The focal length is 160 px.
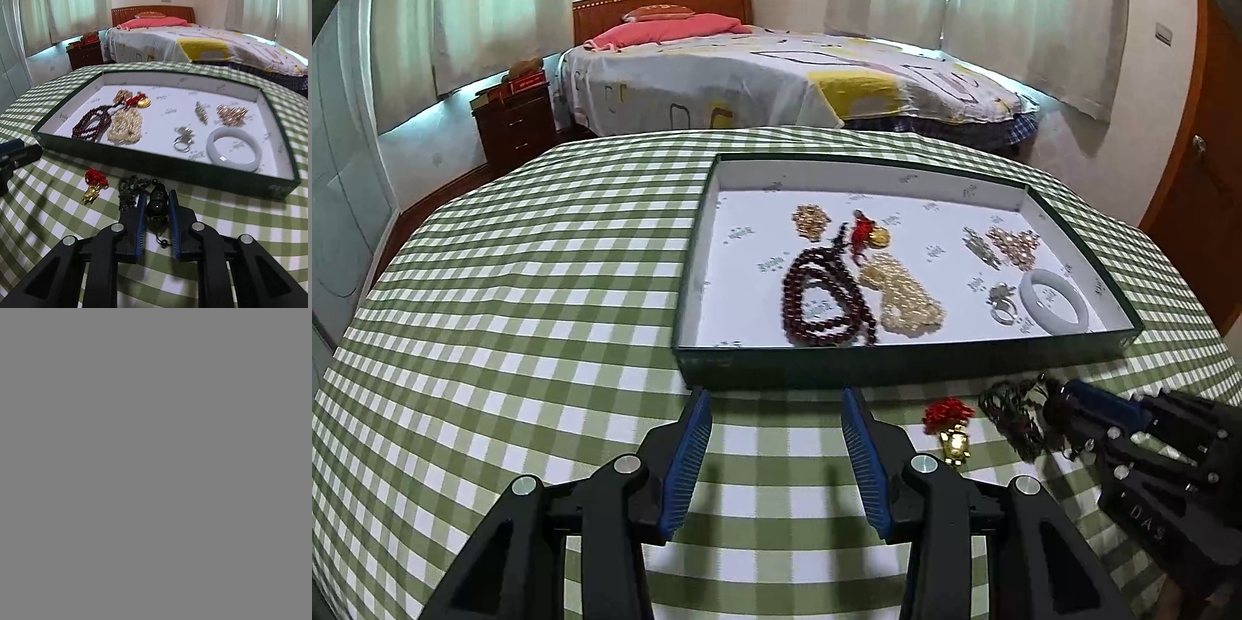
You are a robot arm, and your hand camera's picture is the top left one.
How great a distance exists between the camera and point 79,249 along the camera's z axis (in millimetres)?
61

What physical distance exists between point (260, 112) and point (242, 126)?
69 mm

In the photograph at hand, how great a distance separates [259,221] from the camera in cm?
11.3

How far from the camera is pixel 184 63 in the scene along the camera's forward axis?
433 millimetres

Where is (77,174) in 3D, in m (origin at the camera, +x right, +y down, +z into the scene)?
(-0.086, 0.023, 0.165)

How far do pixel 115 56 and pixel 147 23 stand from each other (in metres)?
0.683

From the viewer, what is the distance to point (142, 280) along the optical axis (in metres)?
0.092

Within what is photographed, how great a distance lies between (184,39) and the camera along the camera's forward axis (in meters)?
0.436

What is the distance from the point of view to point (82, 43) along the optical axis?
5.059 ft

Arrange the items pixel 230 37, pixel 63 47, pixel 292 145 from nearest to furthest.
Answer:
pixel 292 145, pixel 230 37, pixel 63 47

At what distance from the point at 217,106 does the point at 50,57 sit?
101.82 inches

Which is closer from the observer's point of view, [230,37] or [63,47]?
[230,37]

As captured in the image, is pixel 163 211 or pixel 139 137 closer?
pixel 163 211

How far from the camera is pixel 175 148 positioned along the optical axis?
0.179m

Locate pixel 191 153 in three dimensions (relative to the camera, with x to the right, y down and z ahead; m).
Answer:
(0.042, -0.001, 0.173)

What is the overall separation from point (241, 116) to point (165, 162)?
5.72 inches

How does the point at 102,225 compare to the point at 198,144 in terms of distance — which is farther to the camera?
the point at 198,144

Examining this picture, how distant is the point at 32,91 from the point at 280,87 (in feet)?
2.830

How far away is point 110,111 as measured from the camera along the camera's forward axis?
24.1cm

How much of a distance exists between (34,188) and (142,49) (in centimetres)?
79.0

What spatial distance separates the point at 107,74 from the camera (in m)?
0.306

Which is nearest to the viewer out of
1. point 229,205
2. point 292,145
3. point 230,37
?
point 229,205

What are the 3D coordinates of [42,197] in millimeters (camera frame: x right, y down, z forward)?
(-129, 48, 145)
